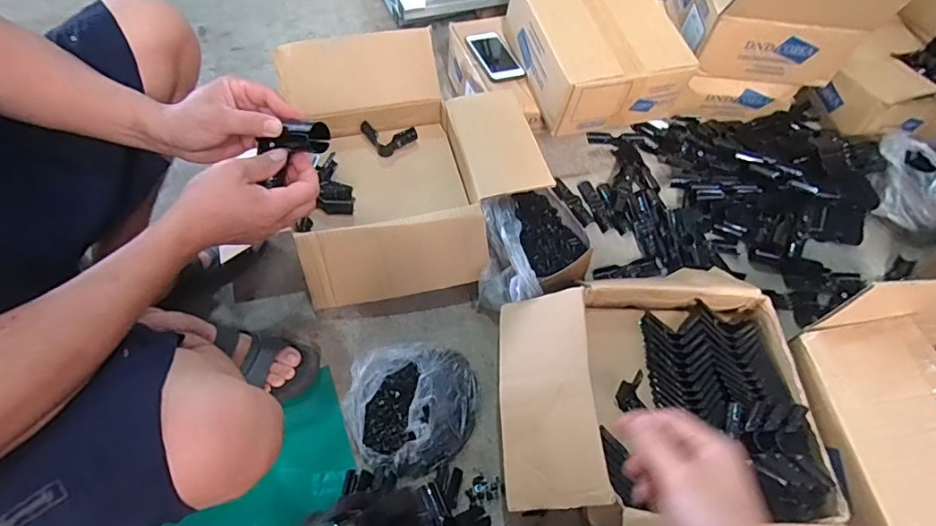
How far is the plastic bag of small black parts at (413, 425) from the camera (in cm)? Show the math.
Edge pixels: (341, 411), (477, 411)
Actual size across the line of sight ≈ 20.0 cm
Apparent size = 477 − 341 = 136 px
Focal length ≈ 510 px
Depth = focal length × actual size / apparent size = 510 × 20.0 / 136 = 75.0 cm
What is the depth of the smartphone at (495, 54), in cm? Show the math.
Edge pixels: (477, 33), (510, 80)
Actual size across the line of sight ≈ 12.2 cm
Apparent size = √((510 − 477)² + (80 − 33)²) = 57 px
Depth = focal length × actual size / apparent size = 510 × 12.2 / 57 = 109.2 cm
